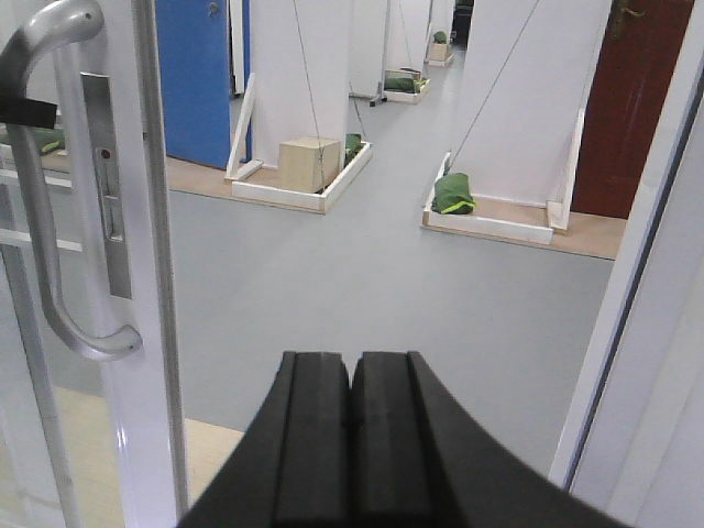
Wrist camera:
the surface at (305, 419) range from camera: 9 cm
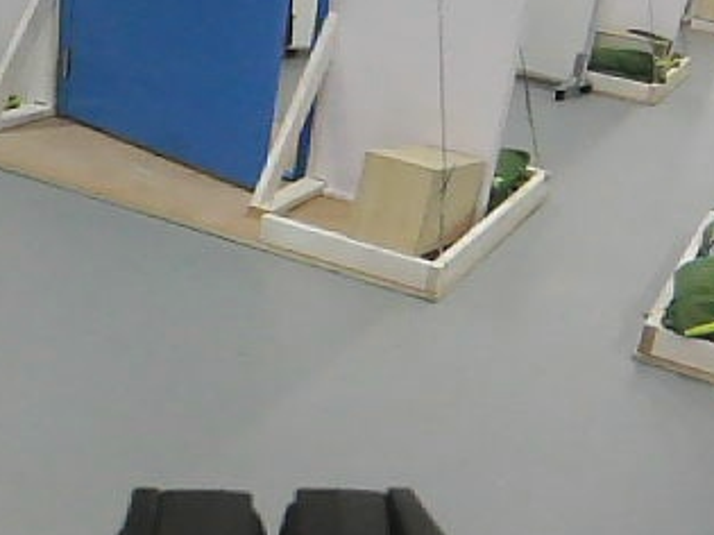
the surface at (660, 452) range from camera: 247 cm
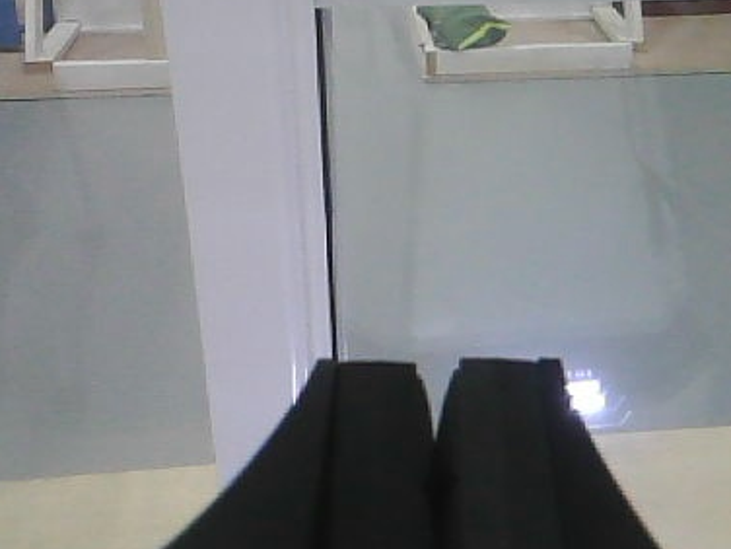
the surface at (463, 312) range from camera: 67 cm
